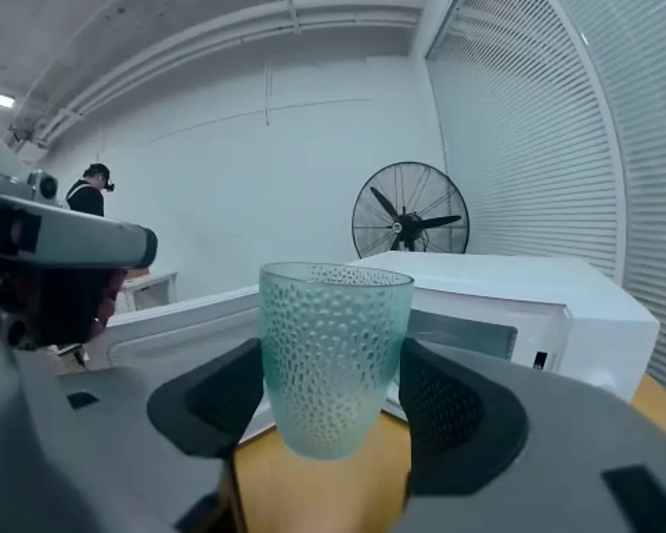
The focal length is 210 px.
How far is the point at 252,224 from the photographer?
1.648m

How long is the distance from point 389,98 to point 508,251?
1.477 metres

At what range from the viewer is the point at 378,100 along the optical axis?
1386 millimetres

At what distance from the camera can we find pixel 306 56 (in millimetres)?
1331

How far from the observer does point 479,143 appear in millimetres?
852

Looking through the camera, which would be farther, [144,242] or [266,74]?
[266,74]

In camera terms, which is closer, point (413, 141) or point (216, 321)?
point (216, 321)

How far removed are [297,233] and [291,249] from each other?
0.468ft

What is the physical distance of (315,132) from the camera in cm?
147.5

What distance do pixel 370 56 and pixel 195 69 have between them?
5.910ft

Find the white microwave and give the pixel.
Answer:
[535,295]

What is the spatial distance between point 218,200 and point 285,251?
76.5 centimetres

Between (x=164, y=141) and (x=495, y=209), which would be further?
(x=164, y=141)

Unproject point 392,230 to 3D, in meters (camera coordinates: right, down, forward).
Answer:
(0.364, -0.215, 1.236)

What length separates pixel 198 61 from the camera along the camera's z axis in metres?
1.343

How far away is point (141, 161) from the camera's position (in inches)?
61.95

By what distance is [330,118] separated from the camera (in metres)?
1.445

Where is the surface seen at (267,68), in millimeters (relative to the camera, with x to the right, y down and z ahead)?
(-602, -1792, 1368)

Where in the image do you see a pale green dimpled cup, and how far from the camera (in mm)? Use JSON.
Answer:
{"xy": [337, 355], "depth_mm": 81}
